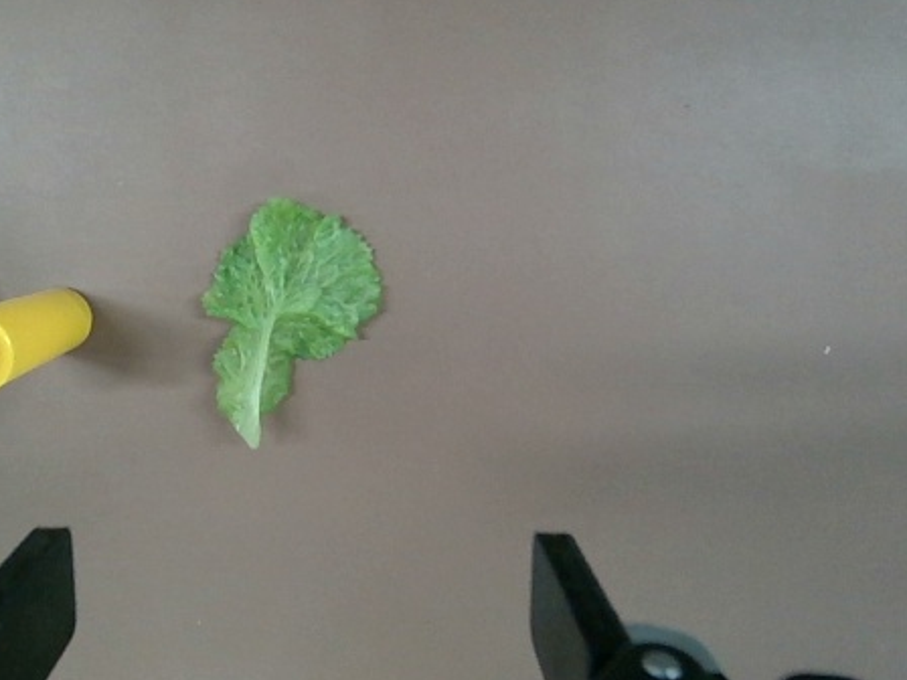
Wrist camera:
Operator: To set a cup down right next to the lettuce leaf, which side of the image should it go on, right or left?
Robot: left
Operator: If a spotlight crossed the photo starting at the left edge, would it light the lettuce leaf before or after lighting the centre?
Robot: before
